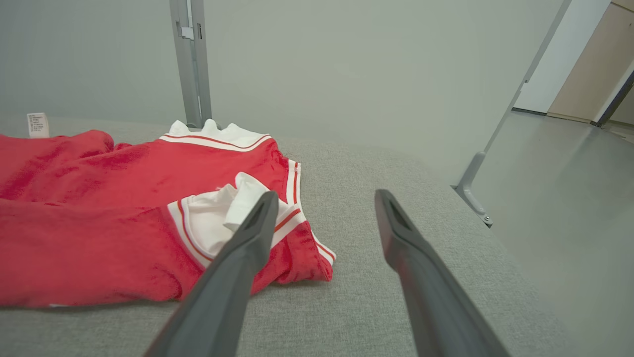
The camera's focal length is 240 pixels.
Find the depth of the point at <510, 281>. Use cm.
approx. 24.9 cm
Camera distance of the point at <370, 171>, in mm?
approx. 382 mm
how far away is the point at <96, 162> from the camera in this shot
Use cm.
approx. 24.8 cm
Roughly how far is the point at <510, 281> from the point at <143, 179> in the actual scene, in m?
approx. 0.404 m
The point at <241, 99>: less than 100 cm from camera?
yes
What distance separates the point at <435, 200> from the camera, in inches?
approx. 13.8 in
